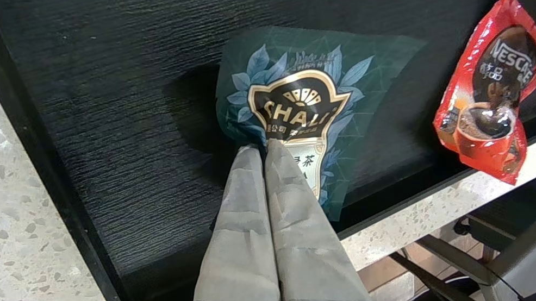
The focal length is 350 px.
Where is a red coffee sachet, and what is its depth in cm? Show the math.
Location: (510, 57)
Edges: (469, 165), (528, 14)
Size in the image = sqrt((528 - 469)^2 + (165 - 14)^2) = 162 px
Actual size ≈ 8.0 cm
Depth = focal length * actual size / size in the image = 350 * 8.0 / 162 = 17.3 cm
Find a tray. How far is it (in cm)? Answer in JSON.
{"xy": [97, 45], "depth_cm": 12.0}
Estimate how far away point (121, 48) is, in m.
0.123
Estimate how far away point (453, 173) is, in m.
0.197
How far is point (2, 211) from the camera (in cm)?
12.8
